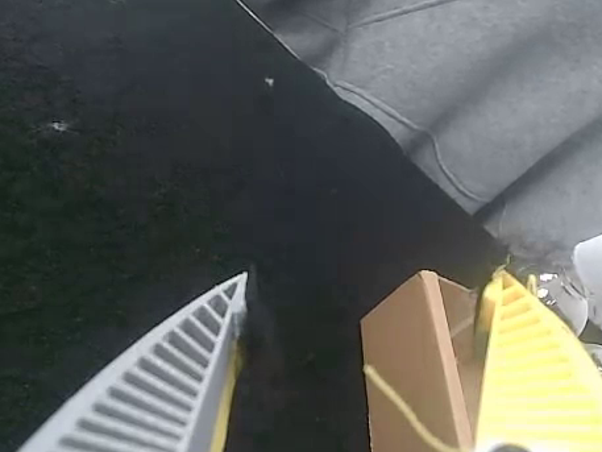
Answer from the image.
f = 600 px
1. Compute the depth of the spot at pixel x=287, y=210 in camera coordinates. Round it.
0.35 metres.
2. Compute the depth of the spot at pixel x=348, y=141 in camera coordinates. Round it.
0.44 metres.
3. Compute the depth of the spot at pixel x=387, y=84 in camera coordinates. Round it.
0.66 metres.
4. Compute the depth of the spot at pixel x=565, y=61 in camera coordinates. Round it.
0.60 metres.
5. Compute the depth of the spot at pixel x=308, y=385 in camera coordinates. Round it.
0.28 metres.
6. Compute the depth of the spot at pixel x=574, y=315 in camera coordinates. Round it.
0.26 metres.
